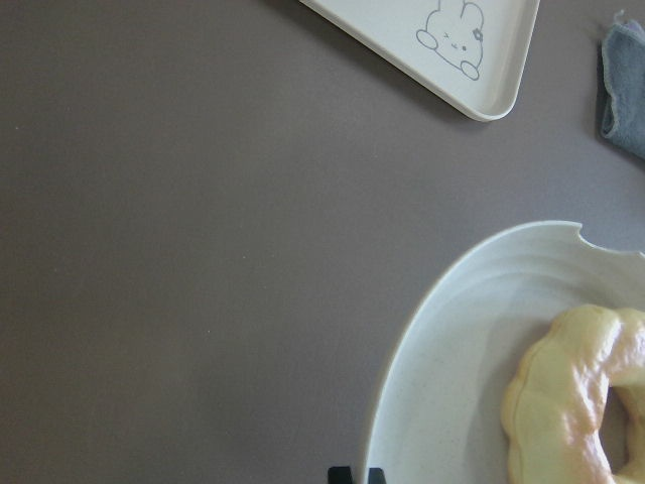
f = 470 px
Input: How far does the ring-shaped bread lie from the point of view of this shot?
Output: 17.1 cm
